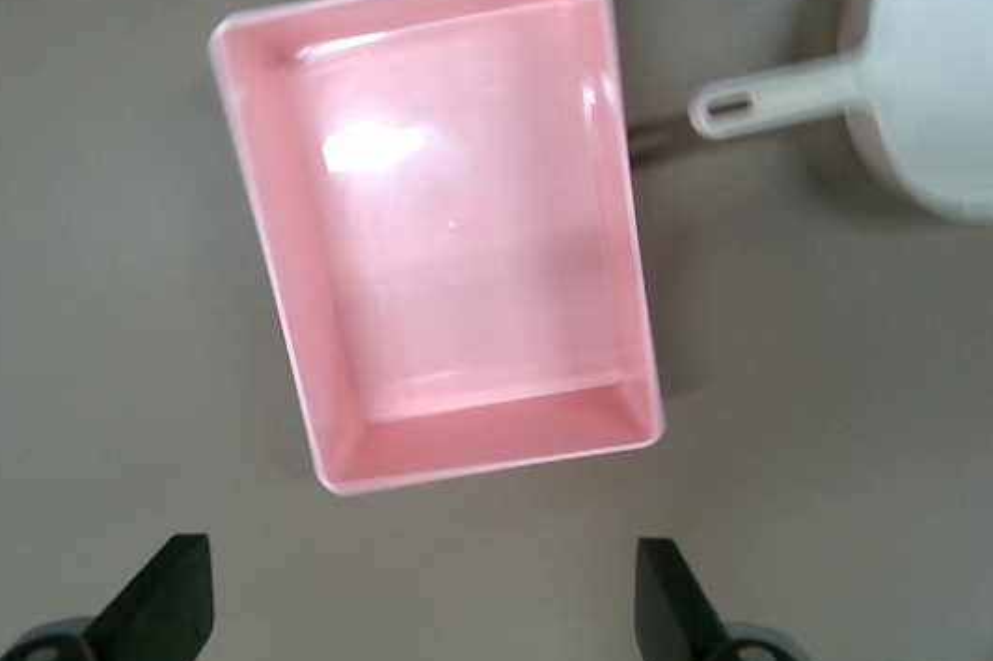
> What up/down adjustment of the end effector, in its own frame, centers it on the dustpan handle at (772, 99)?
Up by 0.17 metres
> Project the fingertip-to-dustpan handle at (772, 99) vector onto the approach axis: how long is it?
0.32 metres
> how far left-right is the dustpan handle at (772, 99) relative to the hand
Right by 0.21 metres
